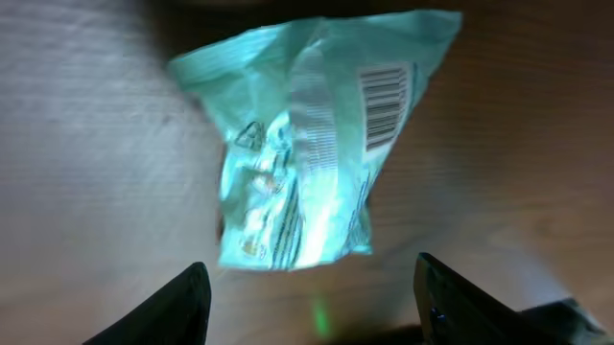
in-hand camera vertical offset from the gripper axis to the printed black barcode at pixel (x=387, y=101) - Up by 2.0 inches.
lens-to-printed black barcode at pixel (x=387, y=101) distance - 4.0 inches.
lateral correction for the printed black barcode at pixel (x=387, y=101) - Right by 1.1 inches.
